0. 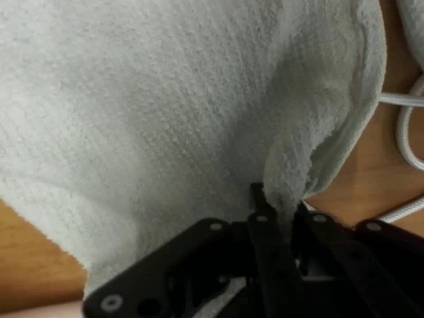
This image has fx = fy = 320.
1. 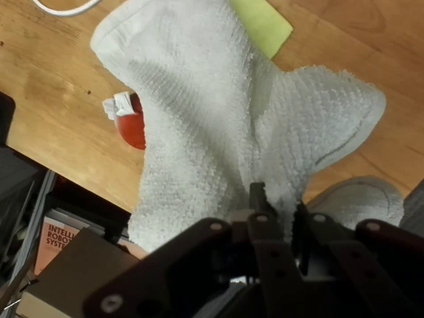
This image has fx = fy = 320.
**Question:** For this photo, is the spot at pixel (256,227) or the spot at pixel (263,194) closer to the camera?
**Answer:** The spot at pixel (256,227)

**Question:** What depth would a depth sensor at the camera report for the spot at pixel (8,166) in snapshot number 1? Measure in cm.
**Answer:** 133.3 cm

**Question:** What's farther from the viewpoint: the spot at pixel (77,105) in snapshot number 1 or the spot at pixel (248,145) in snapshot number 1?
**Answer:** The spot at pixel (77,105) in snapshot number 1

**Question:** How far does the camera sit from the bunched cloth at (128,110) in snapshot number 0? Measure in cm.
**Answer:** 17.4 cm

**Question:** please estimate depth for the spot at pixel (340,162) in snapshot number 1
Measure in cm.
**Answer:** 44.4 cm

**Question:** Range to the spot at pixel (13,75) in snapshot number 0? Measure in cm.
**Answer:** 16.4 cm

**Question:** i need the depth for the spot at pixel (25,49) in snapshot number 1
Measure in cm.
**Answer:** 46.0 cm

